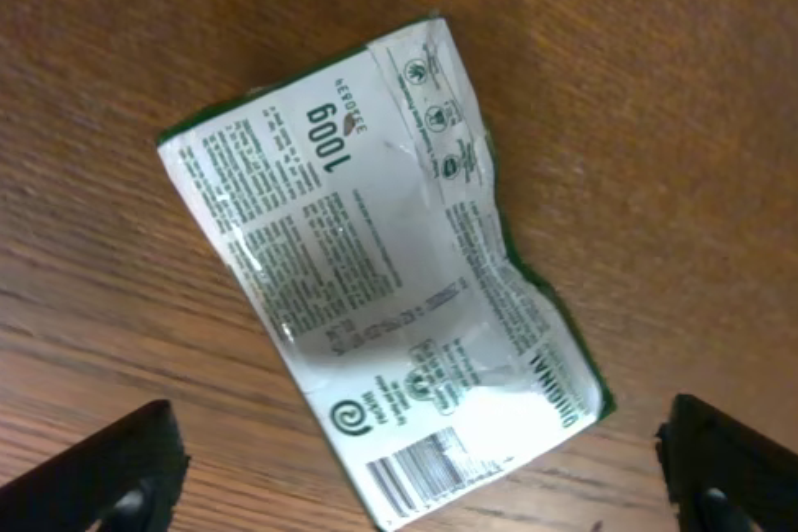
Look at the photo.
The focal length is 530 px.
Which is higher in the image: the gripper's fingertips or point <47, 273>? point <47, 273>
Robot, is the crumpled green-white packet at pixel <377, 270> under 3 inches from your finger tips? yes
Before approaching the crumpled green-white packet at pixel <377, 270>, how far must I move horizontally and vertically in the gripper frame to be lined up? left: 0.3 inches / up: 1.1 inches
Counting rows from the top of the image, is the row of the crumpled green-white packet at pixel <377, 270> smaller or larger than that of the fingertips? smaller
